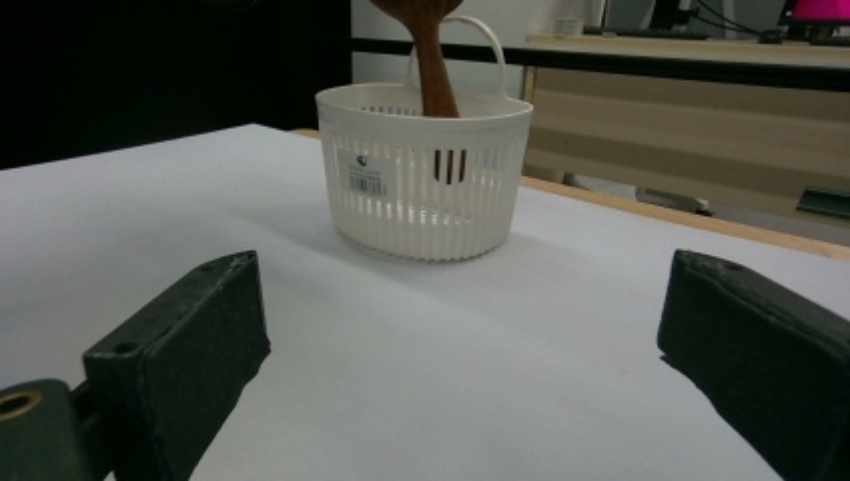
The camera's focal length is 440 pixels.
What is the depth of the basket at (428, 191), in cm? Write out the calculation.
Physical size ≈ 14.3 cm
Edge pixels: (324, 154), (527, 129)
Size in the image = √((527 − 324)² + (154 − 129)²) = 205 px
Depth = focal length × physical size / size in the image = 440 × 14.3 / 205 = 30.7 cm
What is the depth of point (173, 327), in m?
0.065
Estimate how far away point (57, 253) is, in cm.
30.3
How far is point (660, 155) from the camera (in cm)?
129.3
